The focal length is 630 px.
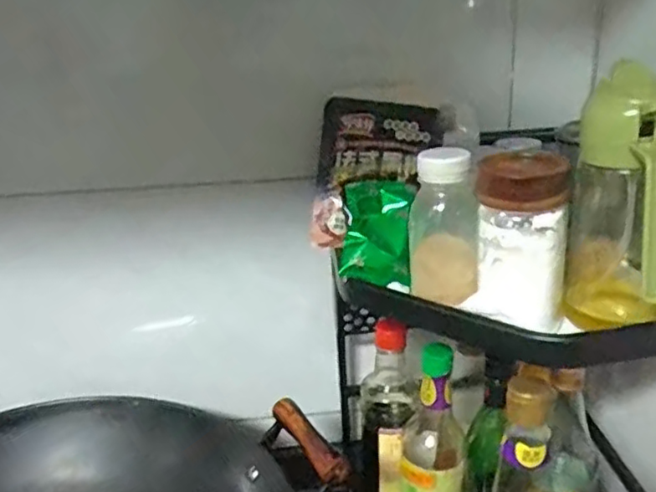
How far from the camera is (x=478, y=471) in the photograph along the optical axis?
2.090 feet

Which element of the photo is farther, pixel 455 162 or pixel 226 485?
pixel 226 485

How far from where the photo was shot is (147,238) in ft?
2.59

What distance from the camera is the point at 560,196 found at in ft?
1.39

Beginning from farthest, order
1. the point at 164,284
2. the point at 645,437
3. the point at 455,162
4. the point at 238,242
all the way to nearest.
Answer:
the point at 164,284
the point at 238,242
the point at 645,437
the point at 455,162

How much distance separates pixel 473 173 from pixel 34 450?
0.54m

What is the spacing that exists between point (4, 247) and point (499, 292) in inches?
24.18

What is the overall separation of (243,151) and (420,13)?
25.0cm

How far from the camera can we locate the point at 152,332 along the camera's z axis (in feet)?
3.18

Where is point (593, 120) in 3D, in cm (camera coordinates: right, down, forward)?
(18.1, -8.6, 42.7)

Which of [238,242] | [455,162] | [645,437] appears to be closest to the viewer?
[455,162]

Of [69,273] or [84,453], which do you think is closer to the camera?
[84,453]

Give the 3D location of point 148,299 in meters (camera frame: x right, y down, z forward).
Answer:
(-0.262, 0.078, 0.923)

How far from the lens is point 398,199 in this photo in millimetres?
578

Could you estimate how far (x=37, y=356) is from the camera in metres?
0.96

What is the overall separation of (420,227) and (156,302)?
54.4cm

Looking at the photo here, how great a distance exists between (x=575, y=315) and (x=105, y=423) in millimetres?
500

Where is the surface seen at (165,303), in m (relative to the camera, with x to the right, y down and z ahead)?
(-0.240, 0.084, 0.930)

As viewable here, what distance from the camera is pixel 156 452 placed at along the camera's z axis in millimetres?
685

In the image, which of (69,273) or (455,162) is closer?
(455,162)

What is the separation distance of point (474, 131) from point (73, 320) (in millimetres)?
637

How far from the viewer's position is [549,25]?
64.0cm

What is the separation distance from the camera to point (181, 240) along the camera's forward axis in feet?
2.66
